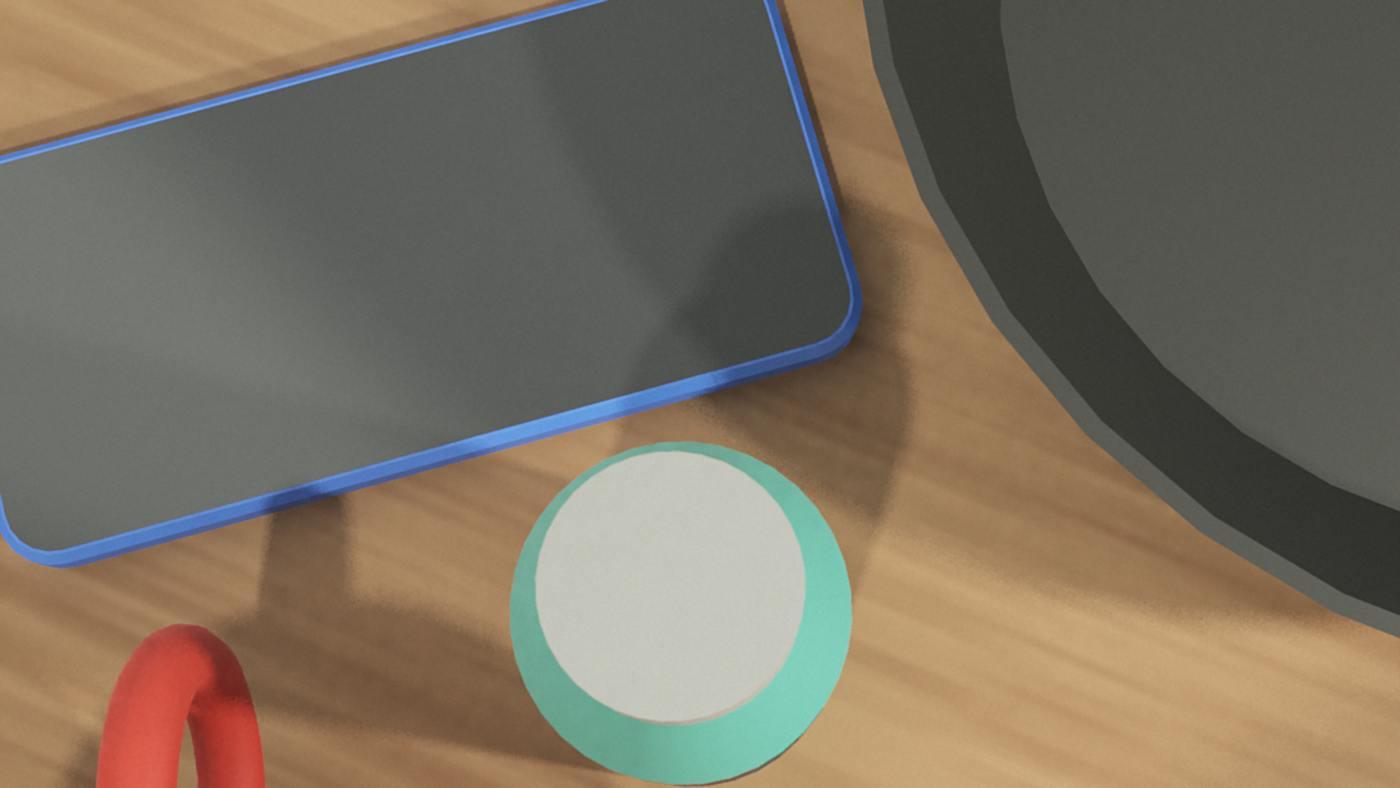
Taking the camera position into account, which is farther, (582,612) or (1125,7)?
(1125,7)

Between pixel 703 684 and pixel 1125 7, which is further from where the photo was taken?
pixel 1125 7

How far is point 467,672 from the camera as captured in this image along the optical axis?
1.076 feet

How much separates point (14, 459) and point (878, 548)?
0.140m

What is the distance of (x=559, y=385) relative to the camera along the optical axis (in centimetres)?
32.8

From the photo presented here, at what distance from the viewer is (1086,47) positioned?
34.1 centimetres

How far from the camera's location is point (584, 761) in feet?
1.066

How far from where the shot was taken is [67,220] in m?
0.336

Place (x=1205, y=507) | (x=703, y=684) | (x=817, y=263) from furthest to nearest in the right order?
(x=817, y=263) > (x=1205, y=507) > (x=703, y=684)

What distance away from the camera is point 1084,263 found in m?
0.334

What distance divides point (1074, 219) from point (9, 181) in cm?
17.6

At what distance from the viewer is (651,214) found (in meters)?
0.333

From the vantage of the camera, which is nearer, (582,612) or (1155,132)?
(582,612)

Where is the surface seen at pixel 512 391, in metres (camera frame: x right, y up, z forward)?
(-0.030, 0.000, 0.328)

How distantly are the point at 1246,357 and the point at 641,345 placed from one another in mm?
98

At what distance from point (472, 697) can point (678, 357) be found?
64mm

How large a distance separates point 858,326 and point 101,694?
13.7cm

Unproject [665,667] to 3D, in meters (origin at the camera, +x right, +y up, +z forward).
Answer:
(-0.004, -0.030, 0.224)

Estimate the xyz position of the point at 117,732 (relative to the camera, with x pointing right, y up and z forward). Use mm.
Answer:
(-73, -43, 257)

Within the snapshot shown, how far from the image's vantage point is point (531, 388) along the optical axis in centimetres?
32.8

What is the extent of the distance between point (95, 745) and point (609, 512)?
139 mm

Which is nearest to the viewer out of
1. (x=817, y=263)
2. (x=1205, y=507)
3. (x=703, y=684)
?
(x=703, y=684)

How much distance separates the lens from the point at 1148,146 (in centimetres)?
33.8
